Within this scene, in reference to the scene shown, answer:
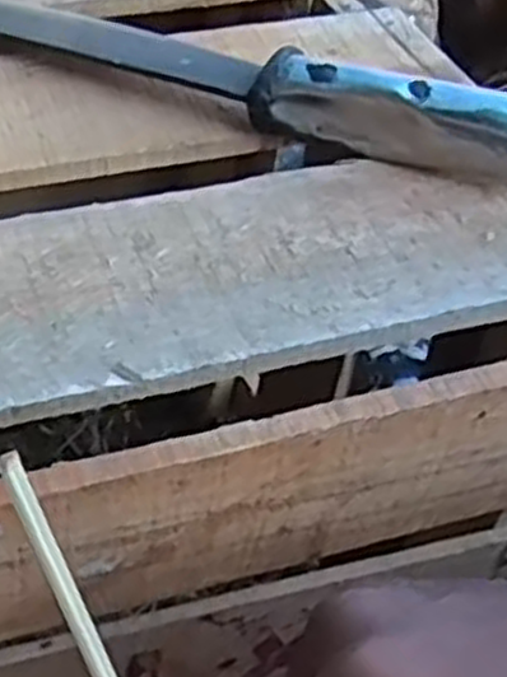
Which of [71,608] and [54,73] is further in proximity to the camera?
[54,73]

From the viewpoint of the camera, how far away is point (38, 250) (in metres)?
0.327

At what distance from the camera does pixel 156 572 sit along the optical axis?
34.5cm

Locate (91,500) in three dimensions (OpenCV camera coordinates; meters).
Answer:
(-0.050, 0.050, 0.300)

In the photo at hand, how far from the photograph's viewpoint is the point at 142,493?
1.012 feet

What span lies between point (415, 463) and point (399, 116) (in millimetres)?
128

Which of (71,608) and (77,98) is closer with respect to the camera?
(71,608)

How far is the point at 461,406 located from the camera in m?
0.341

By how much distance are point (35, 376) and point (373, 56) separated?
250 mm

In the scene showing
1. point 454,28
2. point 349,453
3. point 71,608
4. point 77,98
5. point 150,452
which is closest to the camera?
point 71,608

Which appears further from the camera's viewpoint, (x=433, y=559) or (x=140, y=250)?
(x=433, y=559)

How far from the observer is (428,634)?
24.7 centimetres

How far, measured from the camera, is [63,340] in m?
0.300

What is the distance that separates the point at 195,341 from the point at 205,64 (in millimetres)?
144

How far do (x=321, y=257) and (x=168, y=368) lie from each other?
7.5 centimetres

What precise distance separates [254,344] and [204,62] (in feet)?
0.478

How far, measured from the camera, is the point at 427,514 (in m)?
0.389

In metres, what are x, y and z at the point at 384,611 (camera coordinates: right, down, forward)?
(0.032, 0.068, 0.254)

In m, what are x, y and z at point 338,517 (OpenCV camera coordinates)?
(0.030, 0.064, 0.363)

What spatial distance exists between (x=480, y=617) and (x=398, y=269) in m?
0.127

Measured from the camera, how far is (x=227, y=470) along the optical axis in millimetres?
316

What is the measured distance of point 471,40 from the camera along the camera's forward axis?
3.699 feet

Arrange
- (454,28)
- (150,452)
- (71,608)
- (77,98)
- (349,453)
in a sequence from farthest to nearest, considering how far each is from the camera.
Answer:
(454,28)
(77,98)
(349,453)
(150,452)
(71,608)
